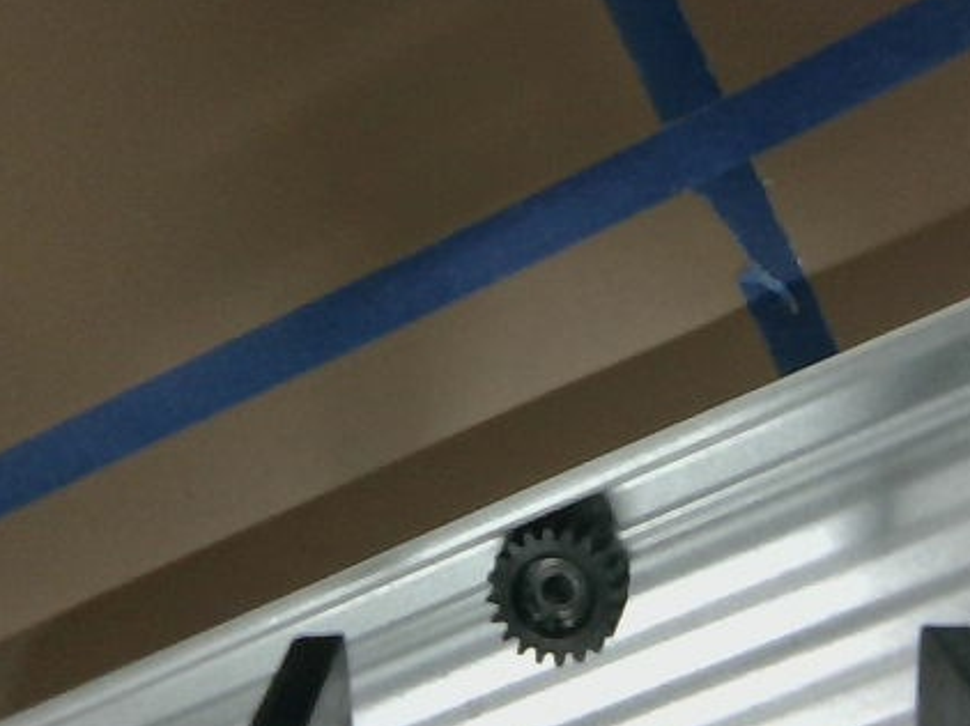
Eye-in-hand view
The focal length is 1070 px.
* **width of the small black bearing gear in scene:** 23 mm
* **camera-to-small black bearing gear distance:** 165 mm
